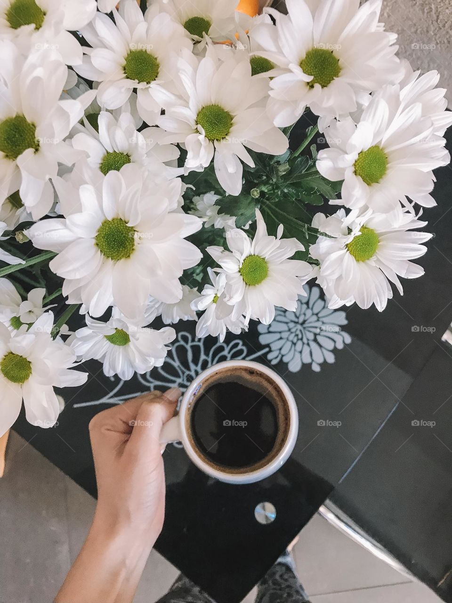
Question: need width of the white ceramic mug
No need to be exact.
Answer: Approximately 9 cm

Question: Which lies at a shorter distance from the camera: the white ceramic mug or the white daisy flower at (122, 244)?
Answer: The white daisy flower

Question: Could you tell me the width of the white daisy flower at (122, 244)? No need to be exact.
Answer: Approximately 7 cm

